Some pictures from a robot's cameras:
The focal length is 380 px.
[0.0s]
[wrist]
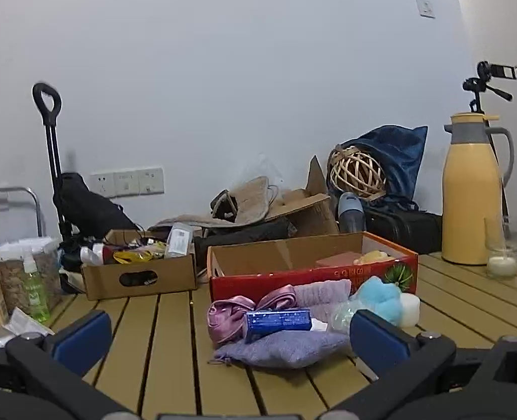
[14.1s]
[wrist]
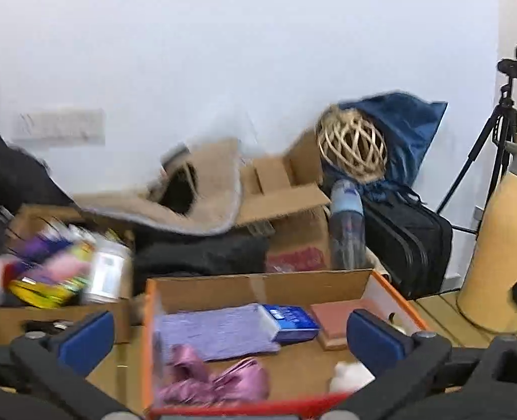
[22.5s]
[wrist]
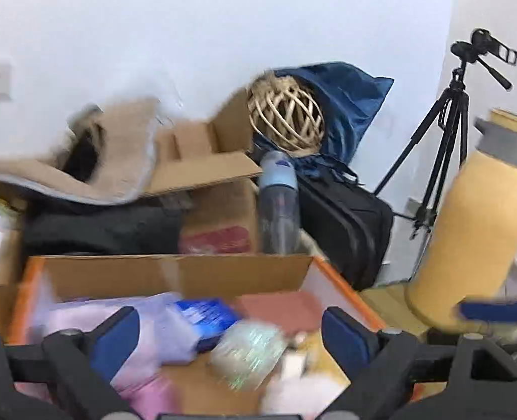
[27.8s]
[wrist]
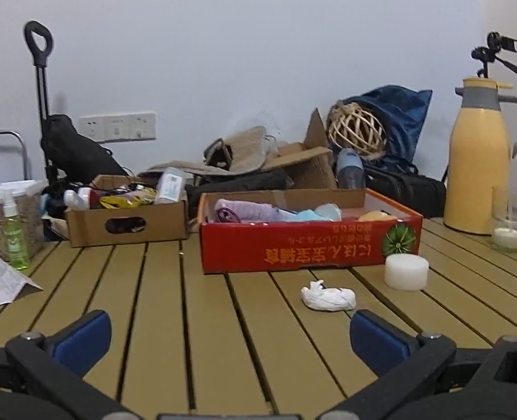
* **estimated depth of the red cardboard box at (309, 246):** 19.8 inches
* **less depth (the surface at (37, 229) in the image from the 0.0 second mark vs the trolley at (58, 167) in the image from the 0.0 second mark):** The trolley at (58, 167) in the image from the 0.0 second mark
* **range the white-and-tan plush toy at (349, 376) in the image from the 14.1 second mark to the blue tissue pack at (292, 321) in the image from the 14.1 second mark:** 4.6 inches
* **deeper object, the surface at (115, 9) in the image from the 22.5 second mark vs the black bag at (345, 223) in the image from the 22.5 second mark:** The surface at (115, 9) in the image from the 22.5 second mark
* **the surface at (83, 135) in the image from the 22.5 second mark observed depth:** 23.6 inches
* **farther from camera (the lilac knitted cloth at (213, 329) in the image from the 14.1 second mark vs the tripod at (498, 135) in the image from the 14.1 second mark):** The tripod
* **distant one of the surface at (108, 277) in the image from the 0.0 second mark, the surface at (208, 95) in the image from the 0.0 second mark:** The surface at (208, 95) in the image from the 0.0 second mark
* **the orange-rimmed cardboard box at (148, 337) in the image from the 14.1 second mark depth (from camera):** 14.2 inches
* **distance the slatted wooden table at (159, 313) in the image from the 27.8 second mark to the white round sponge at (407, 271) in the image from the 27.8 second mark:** 11.8 inches
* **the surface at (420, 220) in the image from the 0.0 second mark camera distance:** 40.5 inches
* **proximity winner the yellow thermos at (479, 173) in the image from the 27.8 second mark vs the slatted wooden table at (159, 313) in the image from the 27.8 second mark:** The slatted wooden table
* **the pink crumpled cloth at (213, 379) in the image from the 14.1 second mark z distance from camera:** 14.2 inches
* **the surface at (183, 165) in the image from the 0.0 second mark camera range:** 49.0 inches
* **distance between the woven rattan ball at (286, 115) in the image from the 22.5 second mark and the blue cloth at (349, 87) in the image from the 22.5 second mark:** 7.3 inches
